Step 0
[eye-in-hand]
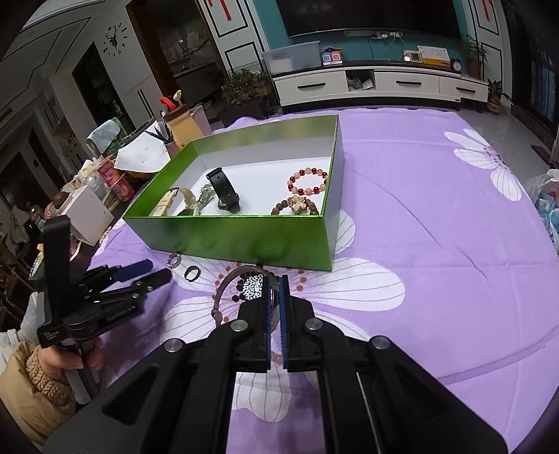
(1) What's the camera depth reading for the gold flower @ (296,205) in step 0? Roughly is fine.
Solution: 25 cm
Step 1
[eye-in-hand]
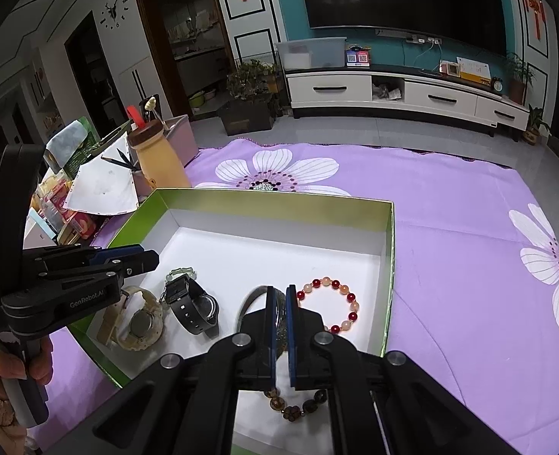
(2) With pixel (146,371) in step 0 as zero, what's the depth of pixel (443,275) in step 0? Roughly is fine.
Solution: 11 cm
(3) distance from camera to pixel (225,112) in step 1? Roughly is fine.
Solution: 160 cm
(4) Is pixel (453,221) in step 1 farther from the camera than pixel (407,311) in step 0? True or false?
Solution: True
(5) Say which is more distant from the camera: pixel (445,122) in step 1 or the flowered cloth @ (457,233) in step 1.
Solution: Pixel (445,122) in step 1
